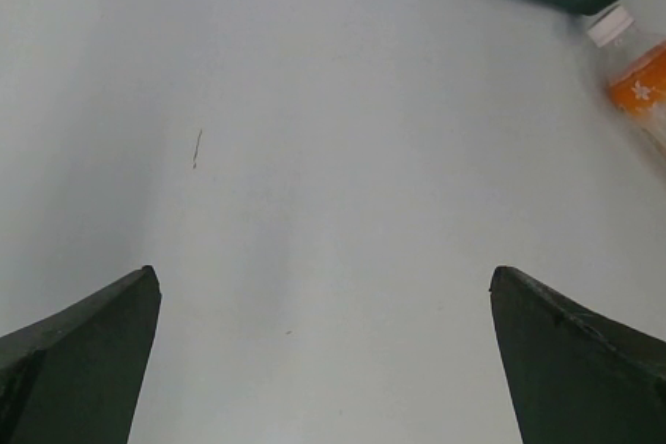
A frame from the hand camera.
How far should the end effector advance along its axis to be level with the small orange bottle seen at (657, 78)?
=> 10.1 in
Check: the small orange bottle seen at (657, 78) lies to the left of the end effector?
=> no
